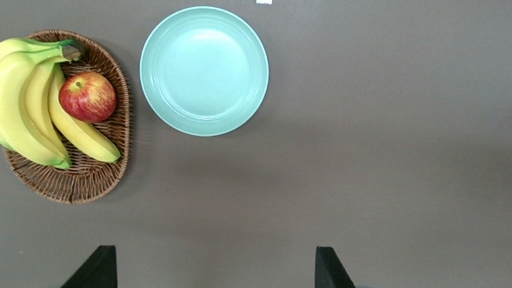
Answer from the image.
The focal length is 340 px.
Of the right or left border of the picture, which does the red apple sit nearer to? Left.
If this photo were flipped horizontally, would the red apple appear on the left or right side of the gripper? Right.
